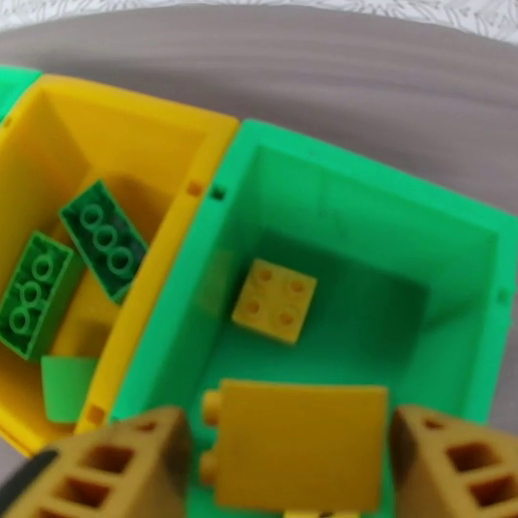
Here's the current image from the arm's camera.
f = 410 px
(1) From where the camera sits, is the green container at pixel (x=481, y=318) closer or farther than the yellow lego at pixel (x=297, y=429)?
Solution: farther
(2) To open up space between the gripper and the green container at pixel (x=481, y=318), which way should the gripper move sideways?
Solution: left
(3) Horizontally in the photo, is the path from the yellow lego at pixel (x=297, y=429) to the green container at pixel (x=481, y=318) to the right or to the left?
Solution: right
(4) As seen in the frame, should the green container at pixel (x=481, y=318) be carried up or down to reach the yellow lego at pixel (x=297, y=429)?
Solution: down
